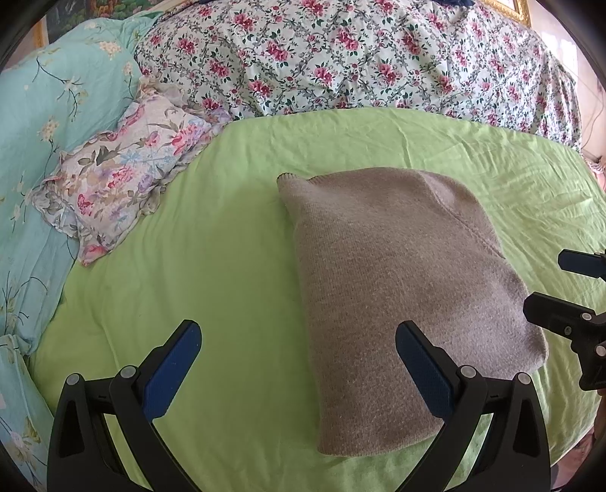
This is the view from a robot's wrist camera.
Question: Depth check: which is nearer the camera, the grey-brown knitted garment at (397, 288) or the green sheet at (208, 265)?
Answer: The nearer to the camera, of the grey-brown knitted garment at (397, 288) and the green sheet at (208, 265), is the grey-brown knitted garment.

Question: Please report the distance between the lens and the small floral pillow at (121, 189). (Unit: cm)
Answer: The camera sees the small floral pillow at (121, 189) at a depth of 33.4 cm.

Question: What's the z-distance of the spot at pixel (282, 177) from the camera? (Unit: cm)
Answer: As far as I can tell, the spot at pixel (282, 177) is 31.0 cm from the camera.

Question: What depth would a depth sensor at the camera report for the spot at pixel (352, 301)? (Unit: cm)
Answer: In this image, the depth of the spot at pixel (352, 301) is roughly 16.3 cm.

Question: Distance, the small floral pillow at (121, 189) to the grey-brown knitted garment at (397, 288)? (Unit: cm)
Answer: Measured point to point, the small floral pillow at (121, 189) and the grey-brown knitted garment at (397, 288) are 46.4 cm apart.

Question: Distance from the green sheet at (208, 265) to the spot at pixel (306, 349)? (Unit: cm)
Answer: The spot at pixel (306, 349) and the green sheet at (208, 265) are 16.1 cm apart.

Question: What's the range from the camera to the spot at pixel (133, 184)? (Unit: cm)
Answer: From the lens, the spot at pixel (133, 184) is about 35.1 cm away.

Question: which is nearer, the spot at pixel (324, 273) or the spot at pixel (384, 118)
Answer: When the spot at pixel (324, 273) and the spot at pixel (384, 118) are compared by distance to the camera, the closer is the spot at pixel (324, 273).

